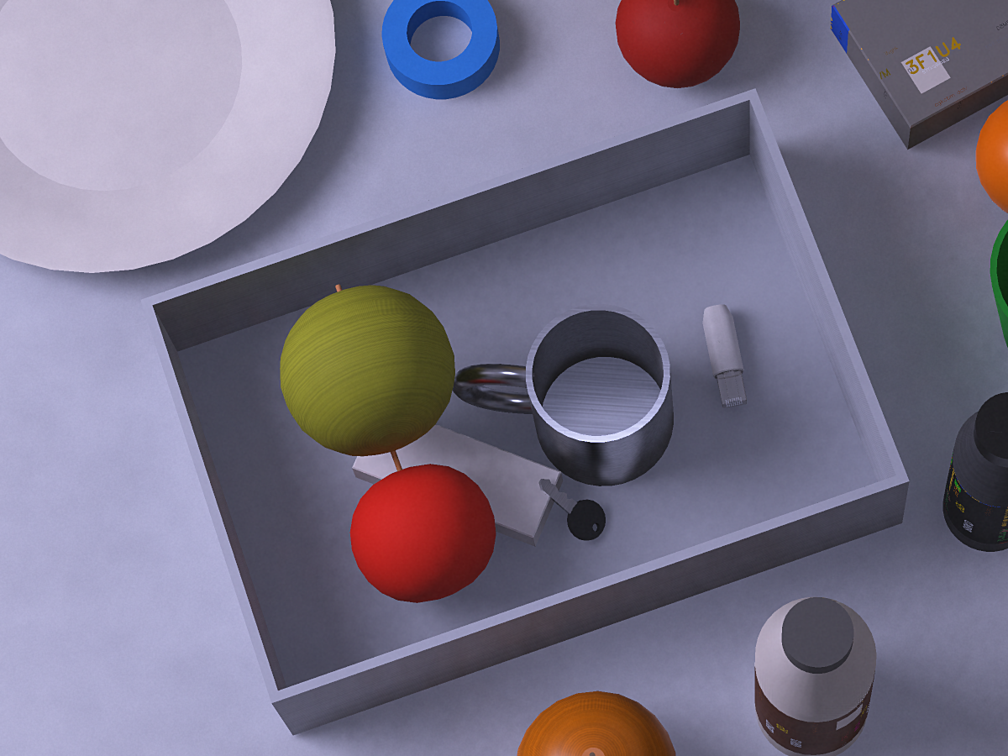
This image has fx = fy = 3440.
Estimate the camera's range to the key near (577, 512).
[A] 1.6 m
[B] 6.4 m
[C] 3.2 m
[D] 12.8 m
A

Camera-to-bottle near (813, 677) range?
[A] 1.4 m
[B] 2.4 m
A

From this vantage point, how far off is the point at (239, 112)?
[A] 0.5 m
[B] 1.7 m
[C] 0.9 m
B

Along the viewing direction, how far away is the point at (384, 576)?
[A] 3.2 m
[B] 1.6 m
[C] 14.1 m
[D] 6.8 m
B

